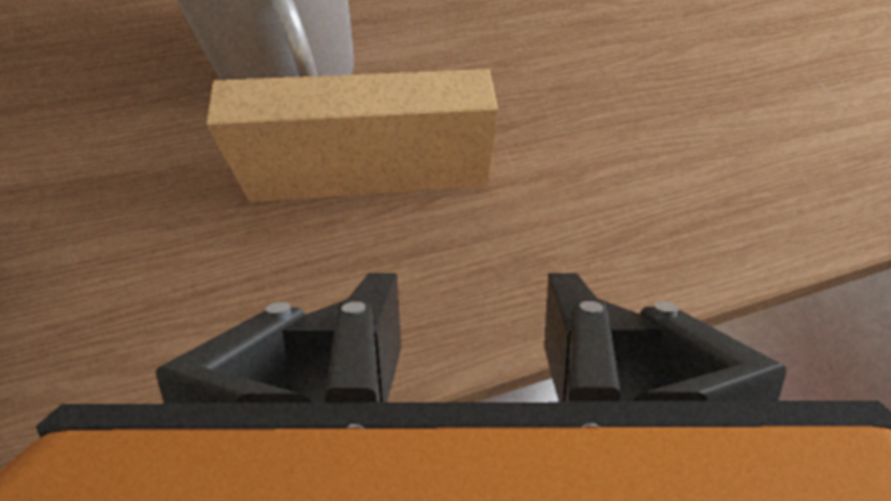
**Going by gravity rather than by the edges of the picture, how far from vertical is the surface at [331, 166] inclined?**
about 0°

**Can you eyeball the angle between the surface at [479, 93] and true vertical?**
about 90°

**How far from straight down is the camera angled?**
about 30°

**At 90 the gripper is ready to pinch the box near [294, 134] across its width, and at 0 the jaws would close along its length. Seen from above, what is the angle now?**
about 7°

